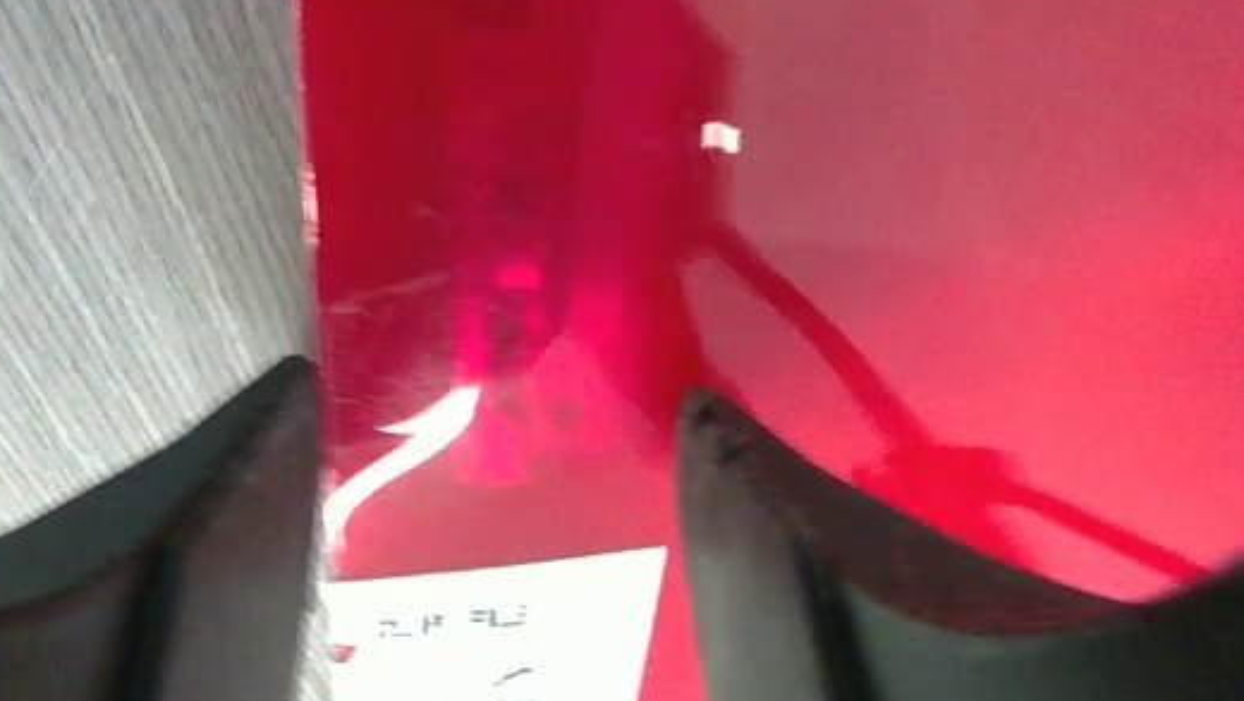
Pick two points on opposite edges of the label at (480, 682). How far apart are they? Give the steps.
True size ≈ 5.6 cm
Edge pixels: (337, 699), (643, 664)
Apparent size = √((643 − 337)² + (699 − 664)²) = 308 px
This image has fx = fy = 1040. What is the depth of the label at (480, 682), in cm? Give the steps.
Depth = focal length × true size ÷ apparent size = 1040 × 5.6 ÷ 308 = 18.9 cm
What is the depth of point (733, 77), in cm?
12.9
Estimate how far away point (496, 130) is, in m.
0.13
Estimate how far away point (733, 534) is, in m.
0.11
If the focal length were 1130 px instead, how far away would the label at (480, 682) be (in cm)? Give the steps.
Depth = focal length × true size ÷ apparent size = 1130 × 5.6 ÷ 308 = 20.5 cm
